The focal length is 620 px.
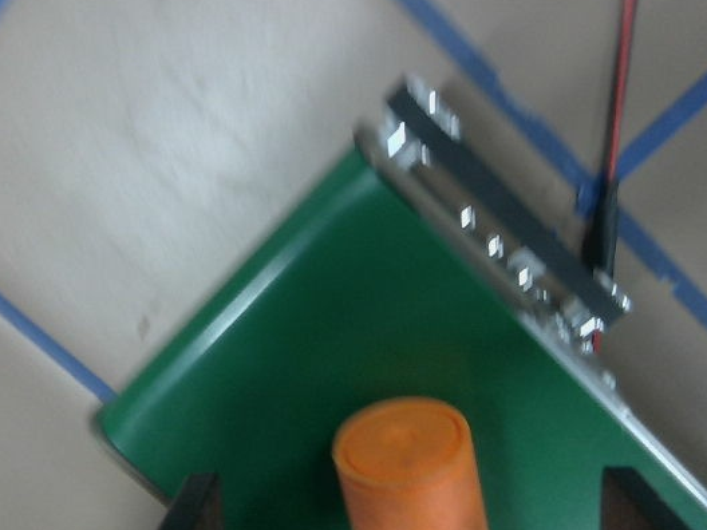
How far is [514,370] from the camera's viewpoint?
8.49 inches

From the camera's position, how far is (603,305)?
23.5 centimetres

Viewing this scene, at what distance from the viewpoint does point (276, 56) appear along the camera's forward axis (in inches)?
10.28

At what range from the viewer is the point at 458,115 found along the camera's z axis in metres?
0.260

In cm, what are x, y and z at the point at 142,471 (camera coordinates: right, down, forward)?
(-8.2, 8.0, 24.2)

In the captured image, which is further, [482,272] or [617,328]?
[617,328]

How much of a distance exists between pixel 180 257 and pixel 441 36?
154mm

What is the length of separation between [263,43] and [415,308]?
0.433 feet

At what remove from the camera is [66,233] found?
29.9cm

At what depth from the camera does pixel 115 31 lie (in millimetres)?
266

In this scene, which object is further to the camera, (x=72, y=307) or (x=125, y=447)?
(x=72, y=307)

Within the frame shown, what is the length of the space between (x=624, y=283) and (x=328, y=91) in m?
0.154

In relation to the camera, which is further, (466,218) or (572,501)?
(572,501)

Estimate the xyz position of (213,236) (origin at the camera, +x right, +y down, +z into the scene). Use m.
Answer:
(-0.065, -0.013, 0.290)

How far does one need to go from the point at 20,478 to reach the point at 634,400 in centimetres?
32.8

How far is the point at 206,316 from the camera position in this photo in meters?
0.223

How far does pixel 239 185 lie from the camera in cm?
28.1

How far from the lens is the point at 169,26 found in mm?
262

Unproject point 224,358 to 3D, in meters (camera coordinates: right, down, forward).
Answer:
(-0.047, 0.034, 0.225)

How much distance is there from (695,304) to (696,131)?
0.249 ft

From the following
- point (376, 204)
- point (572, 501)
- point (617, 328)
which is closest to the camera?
point (376, 204)

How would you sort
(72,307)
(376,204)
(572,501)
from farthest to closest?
(72,307)
(572,501)
(376,204)

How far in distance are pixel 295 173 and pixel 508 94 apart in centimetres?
9.7
